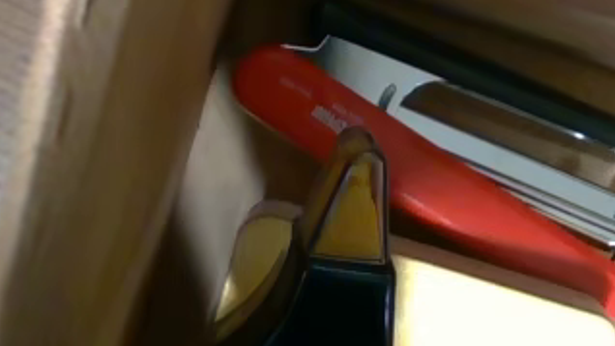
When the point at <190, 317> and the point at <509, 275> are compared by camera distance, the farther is the point at <190, 317>.
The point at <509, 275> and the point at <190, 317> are 8.1 cm apart.
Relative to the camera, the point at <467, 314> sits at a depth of 13.5 cm.
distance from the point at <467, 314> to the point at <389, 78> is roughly 5.4 cm
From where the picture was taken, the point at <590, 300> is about 14.1 cm away.
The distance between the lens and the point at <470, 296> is 13.4 cm.
